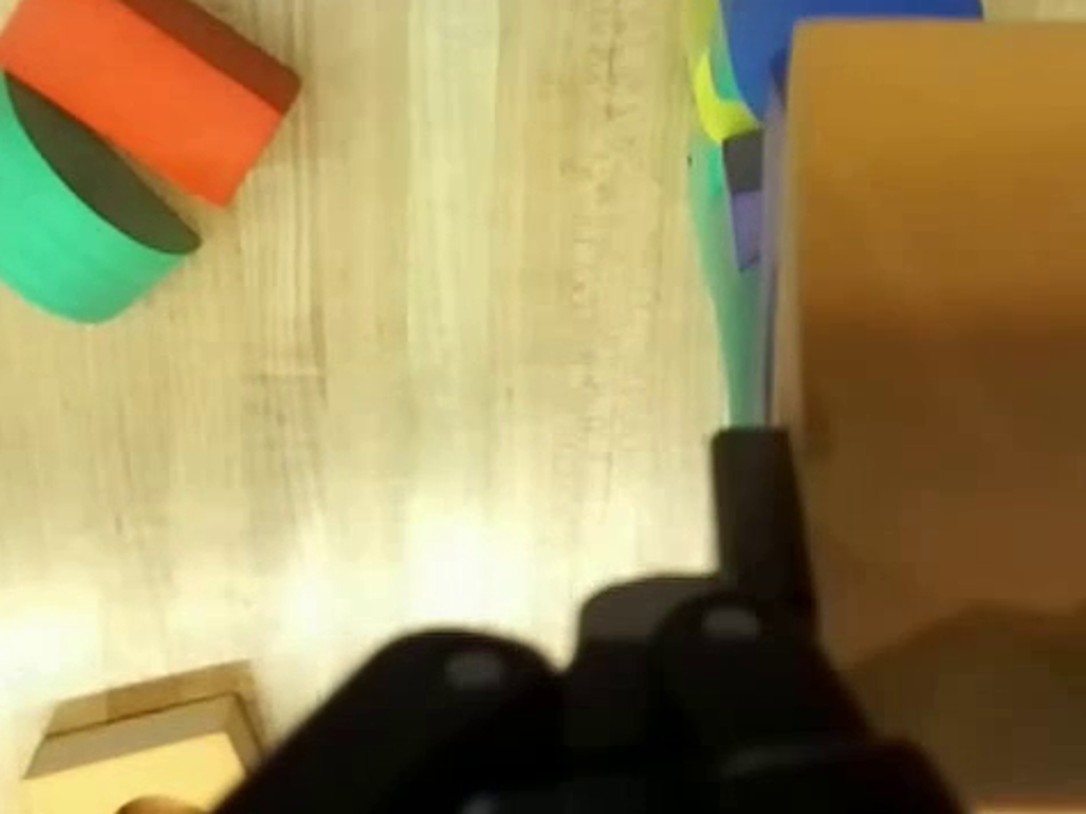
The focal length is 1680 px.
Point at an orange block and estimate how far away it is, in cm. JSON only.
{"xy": [117, 47], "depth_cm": 46.7}
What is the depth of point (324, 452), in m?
0.57
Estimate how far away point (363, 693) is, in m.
0.12
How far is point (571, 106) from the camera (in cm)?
52.0
